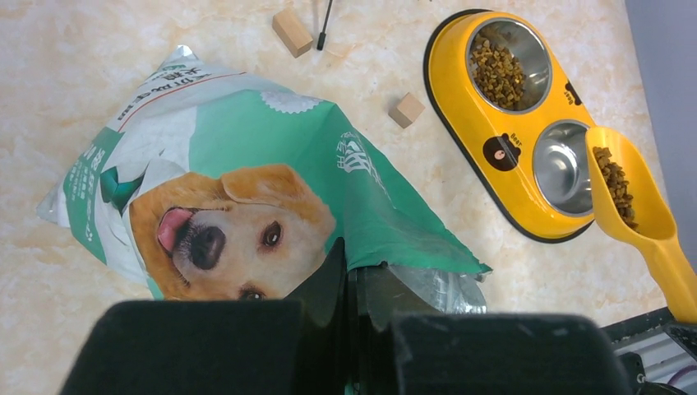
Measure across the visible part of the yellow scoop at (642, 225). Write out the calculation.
Actual size ~ 5.1 cm
Opposite edges: (617, 239), (670, 211)
Size in pixels = sqrt((670 - 617)**2 + (239 - 211)**2) = 60 px
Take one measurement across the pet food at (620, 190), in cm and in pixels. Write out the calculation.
Actual size ~ 8.0 cm
Opposite edges: (602, 148), (636, 227)
Size in pixels = sqrt((636 - 602)**2 + (227 - 148)**2) = 86 px
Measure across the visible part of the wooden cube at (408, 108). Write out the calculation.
Actual size ~ 3.8 cm
Opposite edges: (396, 121), (417, 100)
Size in pixels = sqrt((417 - 396)**2 + (121 - 100)**2) = 30 px
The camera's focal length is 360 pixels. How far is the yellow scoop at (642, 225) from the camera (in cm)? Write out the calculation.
Distance from the camera = focal length * actual size / size in pixels = 360 * 5.1 / 60 = 30.6 cm
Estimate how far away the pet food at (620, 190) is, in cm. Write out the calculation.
Distance from the camera = focal length * actual size / size in pixels = 360 * 8.0 / 86 = 33.5 cm
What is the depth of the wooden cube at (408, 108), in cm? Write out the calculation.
Distance from the camera = focal length * actual size / size in pixels = 360 * 3.8 / 30 = 45.6 cm
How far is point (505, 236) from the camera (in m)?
0.515
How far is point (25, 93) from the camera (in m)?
0.378
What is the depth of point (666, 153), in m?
0.609
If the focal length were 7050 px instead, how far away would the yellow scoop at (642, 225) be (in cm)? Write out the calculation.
Distance from the camera = focal length * actual size / size in pixels = 7050 * 5.1 / 60 = 599.2 cm
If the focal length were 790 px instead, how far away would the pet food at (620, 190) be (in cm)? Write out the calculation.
Distance from the camera = focal length * actual size / size in pixels = 790 * 8.0 / 86 = 73.5 cm
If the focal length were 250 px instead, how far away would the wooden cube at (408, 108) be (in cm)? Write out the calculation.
Distance from the camera = focal length * actual size / size in pixels = 250 * 3.8 / 30 = 31.7 cm
